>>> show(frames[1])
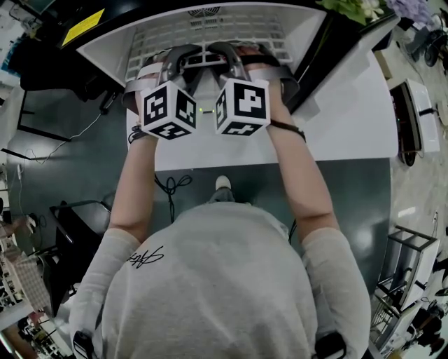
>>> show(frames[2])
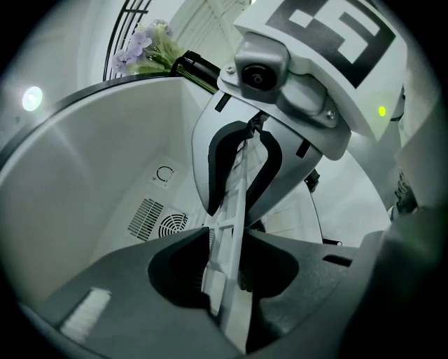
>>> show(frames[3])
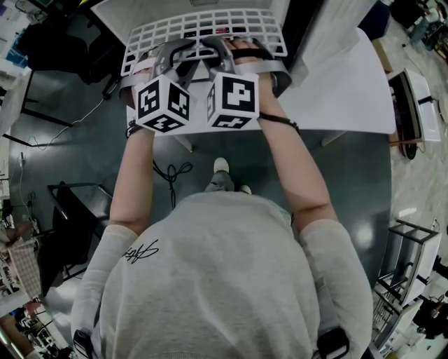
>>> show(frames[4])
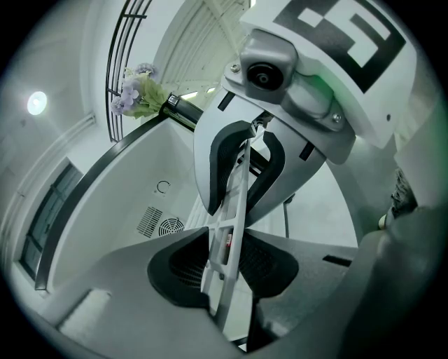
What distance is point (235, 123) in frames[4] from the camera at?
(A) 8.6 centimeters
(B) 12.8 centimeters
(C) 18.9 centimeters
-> (A) 8.6 centimeters
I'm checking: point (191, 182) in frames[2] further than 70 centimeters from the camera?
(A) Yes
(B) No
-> (B) No
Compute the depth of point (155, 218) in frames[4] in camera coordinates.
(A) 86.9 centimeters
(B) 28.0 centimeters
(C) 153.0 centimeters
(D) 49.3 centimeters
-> (B) 28.0 centimeters
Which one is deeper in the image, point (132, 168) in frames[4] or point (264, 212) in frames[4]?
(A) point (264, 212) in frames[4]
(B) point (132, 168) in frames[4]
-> (B) point (132, 168) in frames[4]
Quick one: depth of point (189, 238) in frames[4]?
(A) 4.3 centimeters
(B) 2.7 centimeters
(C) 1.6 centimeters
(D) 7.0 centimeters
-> (D) 7.0 centimeters
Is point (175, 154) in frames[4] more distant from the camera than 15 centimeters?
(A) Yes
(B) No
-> (A) Yes
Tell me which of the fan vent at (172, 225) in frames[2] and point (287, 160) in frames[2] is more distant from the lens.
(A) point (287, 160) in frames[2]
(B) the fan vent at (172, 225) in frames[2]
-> (B) the fan vent at (172, 225) in frames[2]
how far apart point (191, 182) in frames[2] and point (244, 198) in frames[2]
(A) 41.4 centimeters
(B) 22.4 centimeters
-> (B) 22.4 centimeters
